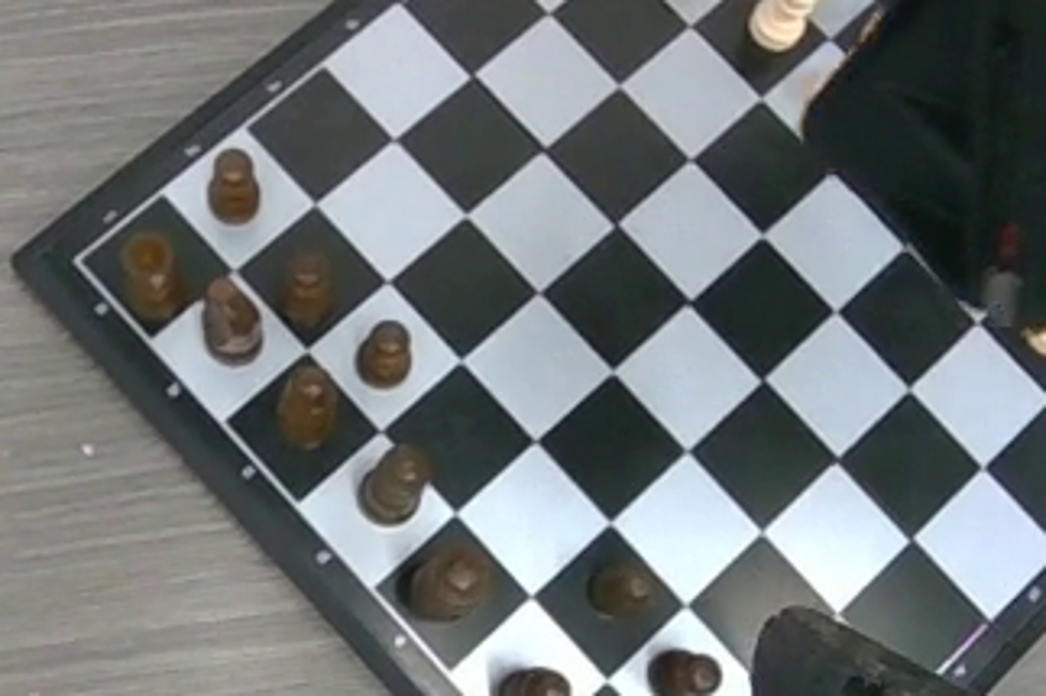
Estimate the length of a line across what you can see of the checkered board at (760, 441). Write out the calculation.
Real size ≈ 27.6 cm
Opposite edges: (336, 8), (993, 679)
Apparent size = sqrt((993 - 336)^2 + (679 - 8)^2) = 939 px
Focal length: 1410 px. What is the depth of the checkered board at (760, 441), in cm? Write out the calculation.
Distance from the camera = focal length * real size / apparent size = 1410 * 27.6 / 939 = 41.4 cm
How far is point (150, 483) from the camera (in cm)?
40.9
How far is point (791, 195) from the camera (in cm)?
42.4
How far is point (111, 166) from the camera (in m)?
0.426
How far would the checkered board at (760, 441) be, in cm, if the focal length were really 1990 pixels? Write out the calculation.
Distance from the camera = focal length * real size / apparent size = 1990 * 27.6 / 939 = 58.5 cm
